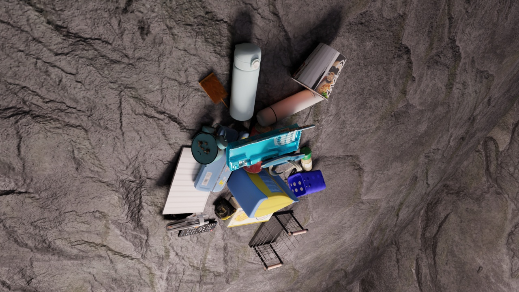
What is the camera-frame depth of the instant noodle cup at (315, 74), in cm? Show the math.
Opposite edges: (333, 48), (308, 89)
Actual size across the line of sight ~ 13.4 cm
Size in pixels = sqrt((333 - 308)**2 + (89 - 48)**2) = 48 px
Focal length ~ 370 px
Depth = focal length * actual size / size in pixels = 370 * 13.4 / 48 = 103.3 cm
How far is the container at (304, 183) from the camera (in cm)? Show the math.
Opposite edges: (289, 187), (323, 177)
Actual size across the line of sight ~ 13.8 cm
Size in pixels = sqrt((323 - 289)**2 + (187 - 177)**2) = 35 px
Depth = focal length * actual size / size in pixels = 370 * 13.8 / 35 = 145.9 cm
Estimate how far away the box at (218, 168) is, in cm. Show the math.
Opposite edges: (225, 126), (215, 192)
Actual size across the line of sight ~ 19.6 cm
Size in pixels = sqrt((225 - 215)**2 + (192 - 126)**2) = 67 px
Depth = focal length * actual size / size in pixels = 370 * 19.6 / 67 = 108.2 cm
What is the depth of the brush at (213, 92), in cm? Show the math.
Opposite edges: (204, 77), (228, 107)
Actual size across the line of sight ~ 9.9 cm
Size in pixels = sqrt((228 - 204)**2 + (107 - 77)**2) = 38 px
Depth = focal length * actual size / size in pixels = 370 * 9.9 / 38 = 96.4 cm
